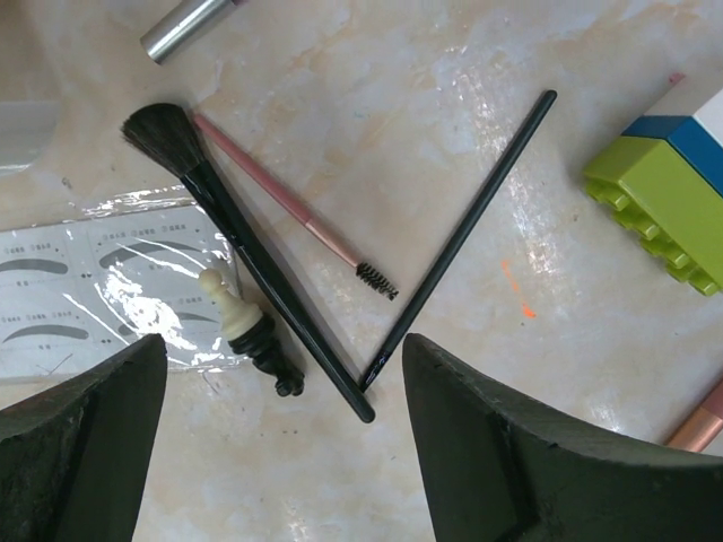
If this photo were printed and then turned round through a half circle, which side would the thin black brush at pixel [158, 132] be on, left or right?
right
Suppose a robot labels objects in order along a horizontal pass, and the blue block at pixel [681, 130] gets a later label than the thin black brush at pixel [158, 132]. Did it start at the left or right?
left
